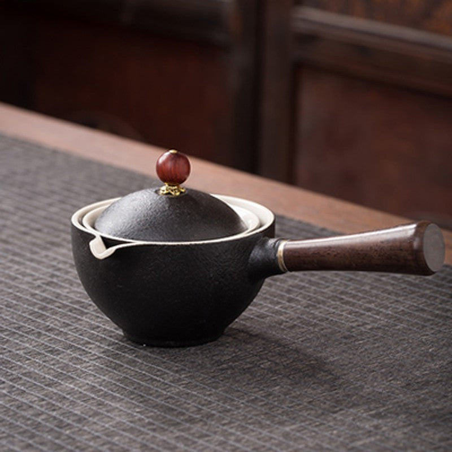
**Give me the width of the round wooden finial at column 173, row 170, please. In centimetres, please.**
1.6 centimetres.

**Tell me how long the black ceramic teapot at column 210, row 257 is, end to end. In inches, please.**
6.8 inches.

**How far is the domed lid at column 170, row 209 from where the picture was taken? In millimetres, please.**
745 millimetres.

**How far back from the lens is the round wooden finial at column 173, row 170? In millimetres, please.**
749 millimetres.

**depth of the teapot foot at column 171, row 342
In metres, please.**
0.764 metres.

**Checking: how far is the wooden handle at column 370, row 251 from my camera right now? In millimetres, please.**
708 millimetres.

